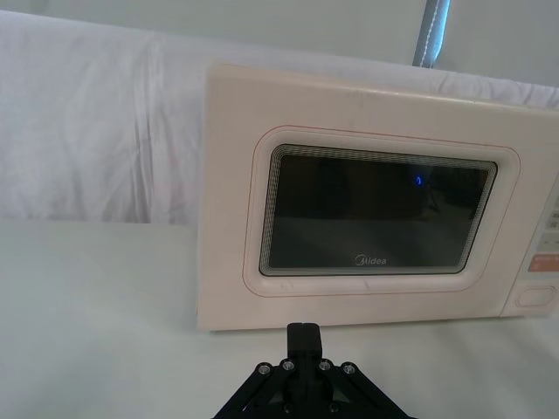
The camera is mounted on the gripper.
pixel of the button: (534, 298)
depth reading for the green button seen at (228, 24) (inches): no green button visible
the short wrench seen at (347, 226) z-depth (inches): can't see any short wrench
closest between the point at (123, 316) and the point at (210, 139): point at (210, 139)
